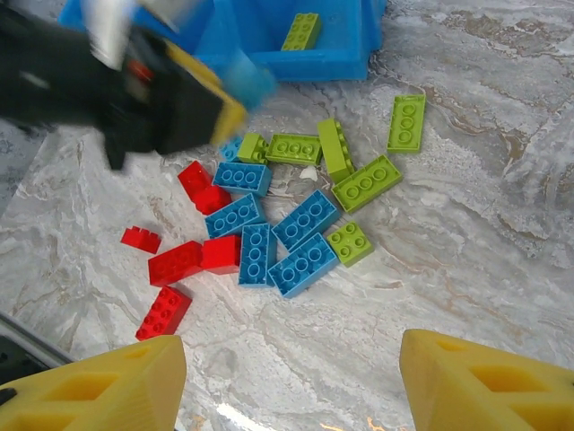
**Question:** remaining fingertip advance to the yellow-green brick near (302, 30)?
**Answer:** 0.426 m.

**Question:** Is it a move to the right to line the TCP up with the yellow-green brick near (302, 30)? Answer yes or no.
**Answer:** Yes.

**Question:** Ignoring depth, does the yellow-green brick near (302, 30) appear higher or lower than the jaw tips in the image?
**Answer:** Higher.

